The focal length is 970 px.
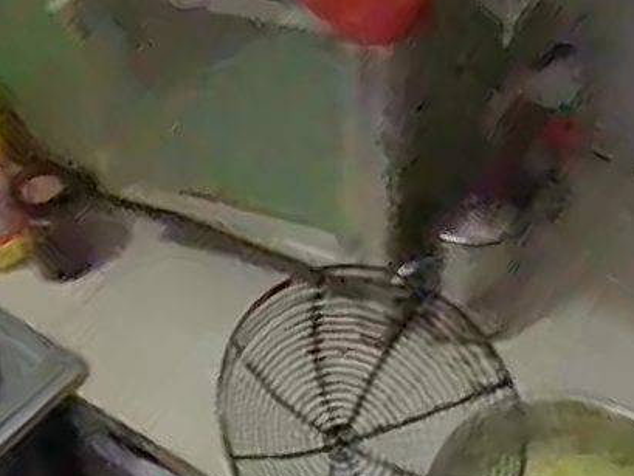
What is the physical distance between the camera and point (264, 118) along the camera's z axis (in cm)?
82.8

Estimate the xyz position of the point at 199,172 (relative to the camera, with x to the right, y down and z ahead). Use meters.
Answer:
(-0.109, -0.060, 0.897)

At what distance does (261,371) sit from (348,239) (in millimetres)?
373

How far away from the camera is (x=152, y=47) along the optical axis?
81.9 centimetres

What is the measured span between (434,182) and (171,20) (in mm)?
258

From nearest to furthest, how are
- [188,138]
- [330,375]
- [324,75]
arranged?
[330,375] → [324,75] → [188,138]

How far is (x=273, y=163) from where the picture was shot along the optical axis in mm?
852

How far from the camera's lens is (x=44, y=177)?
1.012 meters

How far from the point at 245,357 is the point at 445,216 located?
0.372 m

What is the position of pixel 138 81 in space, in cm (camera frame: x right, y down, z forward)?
(-15.8, -13.9, 85.8)

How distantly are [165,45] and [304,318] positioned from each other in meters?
0.367

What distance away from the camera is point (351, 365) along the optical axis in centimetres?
54.4

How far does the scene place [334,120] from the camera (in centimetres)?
80.8

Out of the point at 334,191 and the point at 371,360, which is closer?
the point at 371,360

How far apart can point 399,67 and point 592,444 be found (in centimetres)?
33.1

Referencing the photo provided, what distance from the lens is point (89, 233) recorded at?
1.046 m

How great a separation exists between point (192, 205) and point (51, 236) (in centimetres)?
19.0

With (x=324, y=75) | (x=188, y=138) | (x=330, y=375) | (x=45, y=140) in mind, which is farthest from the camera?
(x=45, y=140)

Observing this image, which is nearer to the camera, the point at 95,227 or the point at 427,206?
the point at 427,206

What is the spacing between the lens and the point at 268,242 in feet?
3.036

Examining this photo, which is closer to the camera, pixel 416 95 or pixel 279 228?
pixel 416 95

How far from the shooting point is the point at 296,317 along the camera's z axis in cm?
53.2

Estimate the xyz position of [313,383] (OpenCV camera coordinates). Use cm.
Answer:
(-0.2, 8.0, 53.6)
